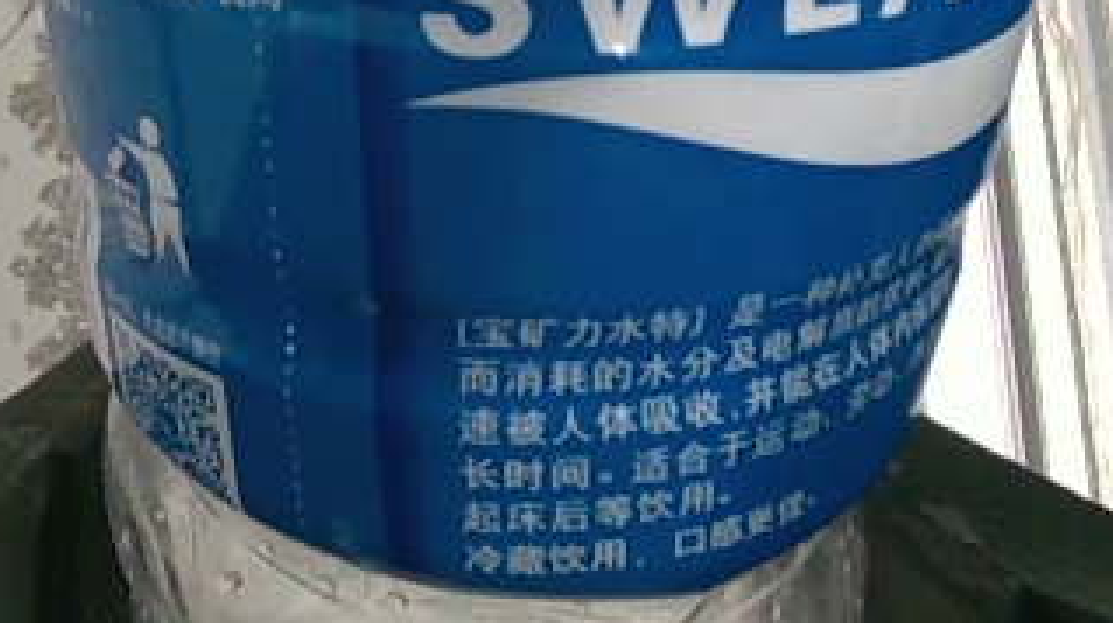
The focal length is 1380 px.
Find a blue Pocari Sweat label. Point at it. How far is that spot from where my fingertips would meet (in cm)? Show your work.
Where the fingertips would meet: pixel (470, 326), depth: about 14.9 cm
Blue Pocari Sweat label: pixel (537, 64), depth: about 6.2 cm
Ahead = object depth - fingertip depth = 6.2 - 14.9 = -8.7 cm
Right of the fingertips: about 0.2 cm
Down from the fingertips: about -2.3 cm
Total distance = sqrt(ahead^2 + right^2 + down^2) = sqrt((-8.7)^2 + 0.2^2 + (-2.3)^2) = 9.0 cm
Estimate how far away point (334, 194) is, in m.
0.066
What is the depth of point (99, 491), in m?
0.101
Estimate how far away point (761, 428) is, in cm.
7.2
